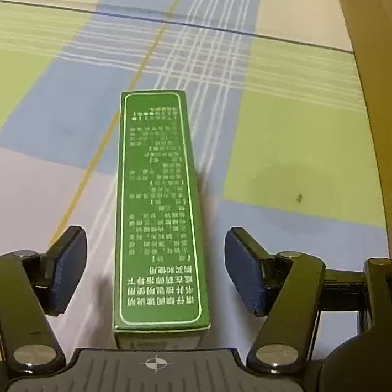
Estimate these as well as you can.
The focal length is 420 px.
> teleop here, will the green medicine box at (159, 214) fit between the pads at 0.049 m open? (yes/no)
yes
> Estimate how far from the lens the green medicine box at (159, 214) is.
0.134 m
